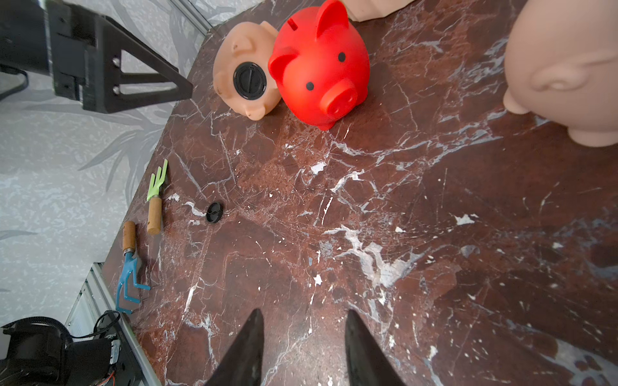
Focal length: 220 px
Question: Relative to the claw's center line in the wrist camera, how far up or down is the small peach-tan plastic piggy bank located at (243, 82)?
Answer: 8.3 cm up

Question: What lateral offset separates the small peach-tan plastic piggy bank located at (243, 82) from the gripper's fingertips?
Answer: 8.3 cm left

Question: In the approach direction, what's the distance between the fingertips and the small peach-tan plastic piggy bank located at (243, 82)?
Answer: 26.7 cm

